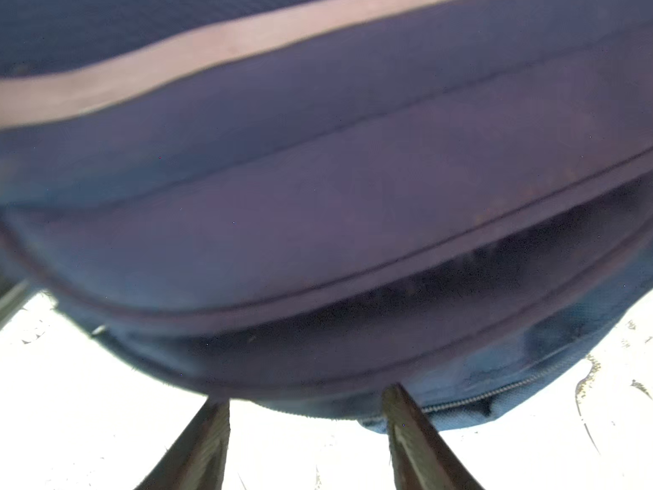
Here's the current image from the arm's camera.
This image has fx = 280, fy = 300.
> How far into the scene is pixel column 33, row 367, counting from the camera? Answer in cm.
around 18.6 centimeters
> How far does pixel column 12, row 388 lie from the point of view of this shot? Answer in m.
around 0.187 meters
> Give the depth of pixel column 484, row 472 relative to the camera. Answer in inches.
around 8.6 inches
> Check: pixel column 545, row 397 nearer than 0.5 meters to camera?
yes
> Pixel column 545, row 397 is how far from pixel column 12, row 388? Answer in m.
around 0.376 meters
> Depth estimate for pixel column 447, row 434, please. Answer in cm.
around 21.2 centimeters
